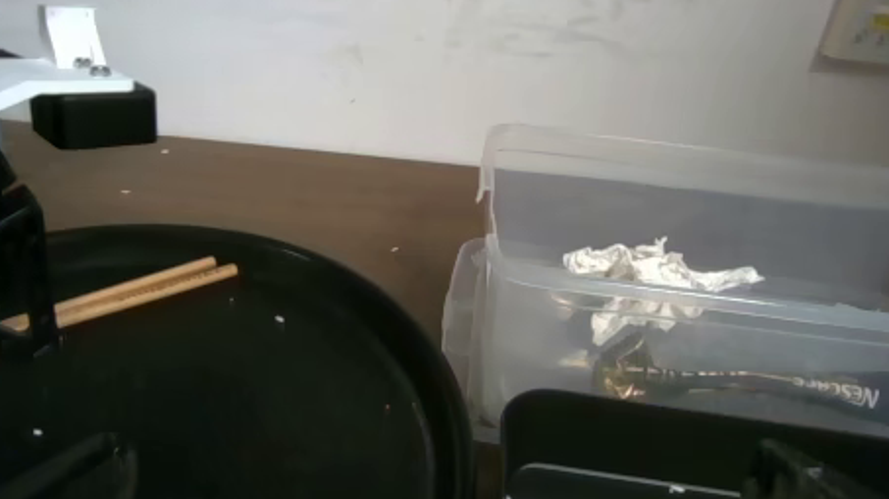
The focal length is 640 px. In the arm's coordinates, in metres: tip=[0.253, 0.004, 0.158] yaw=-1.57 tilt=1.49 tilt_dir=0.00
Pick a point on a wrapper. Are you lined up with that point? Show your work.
Wrapper: pixel (758, 384)
Spot straight below the gripper: below the picture
Error right in the picture ≈ 0.161 m
Error up in the picture ≈ 0.163 m
Picture right, in the arm's axes = (cos(yaw), sin(yaw)) = (cos(-1.57), sin(-1.57)) = (0.001, -1.000)
Picture up, in the arm's axes = (-sin(yaw), cos(yaw)) = (1.000, 0.001)
Move = error right * picture right + error up * picture up = 0.161 * (0.001, -1.000) + 0.163 * (1.000, 0.001) = (0.163, -0.161) m
New position = tip + move = (0.253, 0.004) + (0.163, -0.161) = (0.416, -0.157) m
Distance to move = sqrt(0.163^2 + (-0.161)^2) = 0.229 m
Lined up (within 0.02 m)? 0.229 >= 0.02, so no
